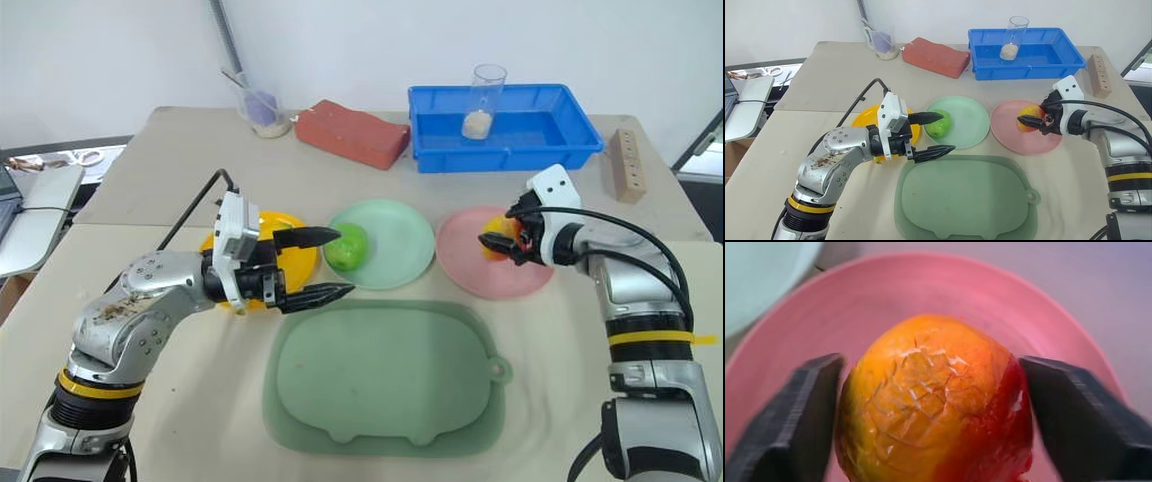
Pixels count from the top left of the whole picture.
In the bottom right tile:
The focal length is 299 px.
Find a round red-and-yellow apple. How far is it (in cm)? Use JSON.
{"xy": [934, 406], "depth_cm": 7.6}
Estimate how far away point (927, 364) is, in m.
0.082
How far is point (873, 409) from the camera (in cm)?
7.9
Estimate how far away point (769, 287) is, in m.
0.183
